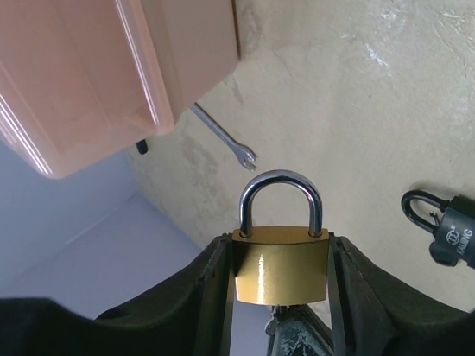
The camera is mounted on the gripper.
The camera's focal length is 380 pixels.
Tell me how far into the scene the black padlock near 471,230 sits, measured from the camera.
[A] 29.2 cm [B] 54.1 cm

A

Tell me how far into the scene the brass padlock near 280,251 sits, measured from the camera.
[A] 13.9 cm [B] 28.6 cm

A

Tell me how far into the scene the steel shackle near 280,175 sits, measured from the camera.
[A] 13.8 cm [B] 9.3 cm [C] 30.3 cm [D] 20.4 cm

A

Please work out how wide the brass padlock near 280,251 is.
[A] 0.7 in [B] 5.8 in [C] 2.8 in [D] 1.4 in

D

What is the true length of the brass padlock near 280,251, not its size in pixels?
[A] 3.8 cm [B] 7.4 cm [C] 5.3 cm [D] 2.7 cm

C

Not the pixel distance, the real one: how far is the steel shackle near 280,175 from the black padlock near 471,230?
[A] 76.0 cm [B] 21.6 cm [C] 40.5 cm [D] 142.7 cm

B

